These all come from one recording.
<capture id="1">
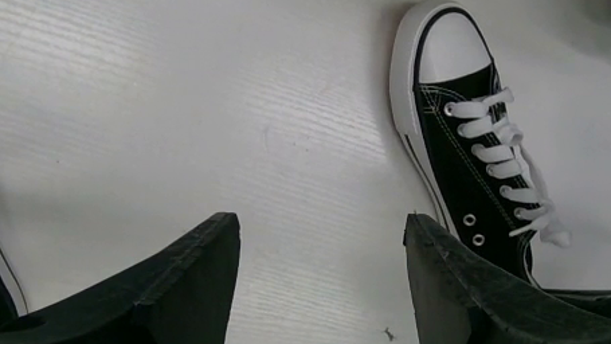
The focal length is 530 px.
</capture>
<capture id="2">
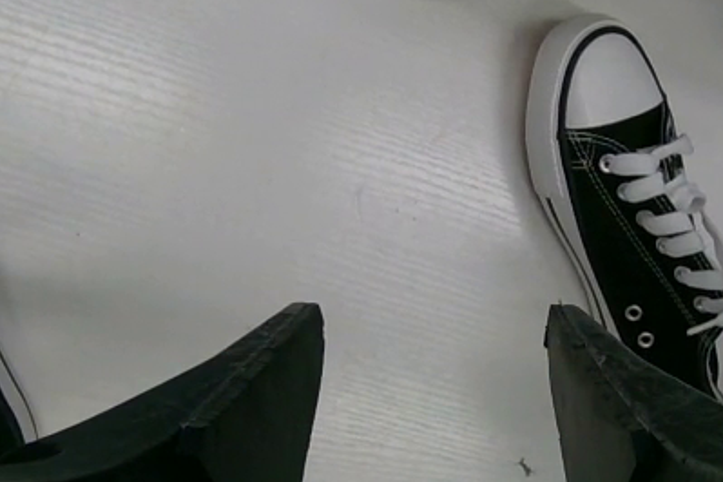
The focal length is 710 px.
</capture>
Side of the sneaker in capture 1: right.
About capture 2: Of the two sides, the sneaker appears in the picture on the right.
